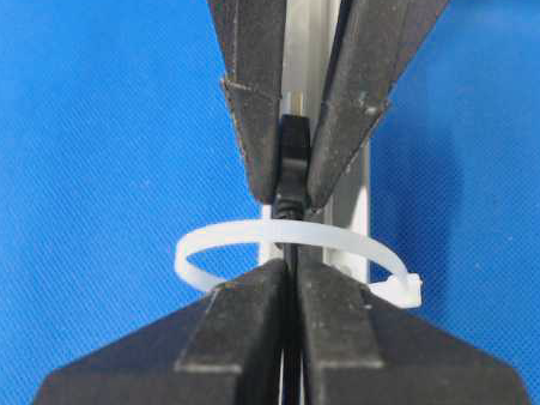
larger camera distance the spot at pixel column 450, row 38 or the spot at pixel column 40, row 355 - The spot at pixel column 450, row 38
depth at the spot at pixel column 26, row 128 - 25.9 cm
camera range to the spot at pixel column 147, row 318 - 22.7 cm
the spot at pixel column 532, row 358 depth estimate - 22.0 cm
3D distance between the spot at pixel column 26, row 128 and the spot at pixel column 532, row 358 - 17.4 cm
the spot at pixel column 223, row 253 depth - 23.7 cm
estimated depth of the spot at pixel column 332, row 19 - 24.0 cm
